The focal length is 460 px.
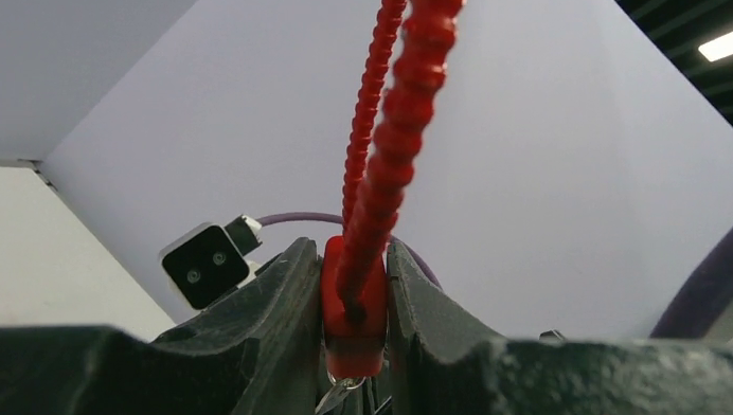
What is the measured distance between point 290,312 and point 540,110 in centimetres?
80.2

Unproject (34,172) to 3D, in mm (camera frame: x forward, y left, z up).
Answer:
(748, 547, 59)

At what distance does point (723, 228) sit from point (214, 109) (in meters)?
0.934

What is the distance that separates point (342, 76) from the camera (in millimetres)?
784

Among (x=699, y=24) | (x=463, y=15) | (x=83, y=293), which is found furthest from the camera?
(x=699, y=24)

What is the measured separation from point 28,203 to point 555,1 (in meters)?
0.918

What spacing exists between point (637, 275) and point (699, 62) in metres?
2.383

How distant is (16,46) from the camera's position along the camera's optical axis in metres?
0.592

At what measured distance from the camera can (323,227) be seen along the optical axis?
794 mm

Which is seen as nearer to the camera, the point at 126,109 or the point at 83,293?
the point at 83,293

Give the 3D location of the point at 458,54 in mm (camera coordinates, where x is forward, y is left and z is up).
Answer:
(796, -161, 269)

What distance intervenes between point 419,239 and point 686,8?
93.75 inches

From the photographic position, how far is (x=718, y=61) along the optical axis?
2.397 metres

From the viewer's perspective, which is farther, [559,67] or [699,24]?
[699,24]

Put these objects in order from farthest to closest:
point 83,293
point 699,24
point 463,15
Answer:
point 699,24 → point 463,15 → point 83,293

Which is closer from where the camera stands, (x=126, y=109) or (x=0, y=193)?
(x=0, y=193)

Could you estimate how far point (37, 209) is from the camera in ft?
2.252

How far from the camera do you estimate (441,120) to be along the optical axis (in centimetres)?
80.2

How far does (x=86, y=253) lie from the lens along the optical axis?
0.701 metres

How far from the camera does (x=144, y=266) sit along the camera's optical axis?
809 mm

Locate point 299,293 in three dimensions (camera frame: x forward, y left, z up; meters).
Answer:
(0.104, 0.015, -0.019)

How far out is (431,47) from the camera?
0.063m

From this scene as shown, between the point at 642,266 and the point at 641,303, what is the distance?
0.067 meters
